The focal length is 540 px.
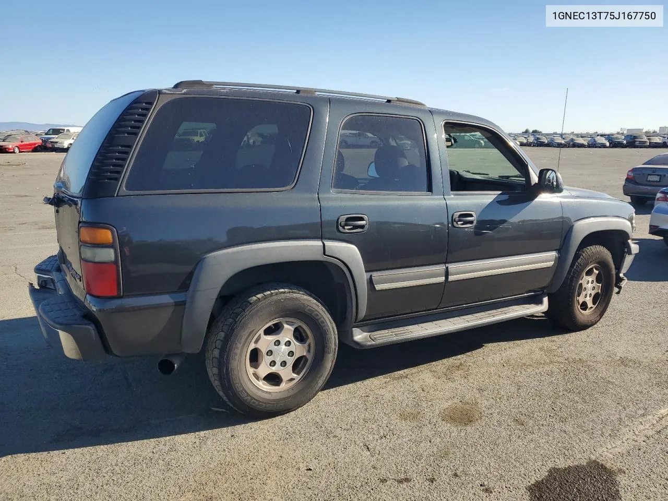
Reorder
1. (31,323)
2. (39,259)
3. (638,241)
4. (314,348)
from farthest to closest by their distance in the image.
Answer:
1. (638,241)
2. (39,259)
3. (31,323)
4. (314,348)

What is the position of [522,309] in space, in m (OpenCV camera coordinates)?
(1.53, 0.48, 4.36)

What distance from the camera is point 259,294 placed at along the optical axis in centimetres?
320

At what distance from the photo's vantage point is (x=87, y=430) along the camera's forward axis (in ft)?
10.5

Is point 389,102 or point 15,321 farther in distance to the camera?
point 15,321

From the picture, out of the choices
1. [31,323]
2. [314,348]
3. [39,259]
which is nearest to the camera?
[314,348]

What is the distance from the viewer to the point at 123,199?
284 cm

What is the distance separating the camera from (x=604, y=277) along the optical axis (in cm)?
493

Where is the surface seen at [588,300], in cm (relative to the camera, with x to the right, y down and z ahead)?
(230, 45, 488)

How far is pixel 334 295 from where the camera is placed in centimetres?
369

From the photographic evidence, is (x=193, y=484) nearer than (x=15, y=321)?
Yes

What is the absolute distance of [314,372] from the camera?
3441 mm

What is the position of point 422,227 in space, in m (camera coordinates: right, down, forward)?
(0.61, -0.16, 3.69)

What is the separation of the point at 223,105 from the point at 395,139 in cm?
126

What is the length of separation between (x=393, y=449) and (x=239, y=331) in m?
1.10

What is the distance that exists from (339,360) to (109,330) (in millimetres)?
1905

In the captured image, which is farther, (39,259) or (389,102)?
(39,259)

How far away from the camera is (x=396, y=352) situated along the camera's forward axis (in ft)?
14.6

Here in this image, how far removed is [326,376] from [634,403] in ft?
6.73

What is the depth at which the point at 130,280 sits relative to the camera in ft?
9.37

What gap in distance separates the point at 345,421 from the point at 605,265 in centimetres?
298

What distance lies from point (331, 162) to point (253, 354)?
4.27 feet

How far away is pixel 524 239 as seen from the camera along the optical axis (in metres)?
4.22
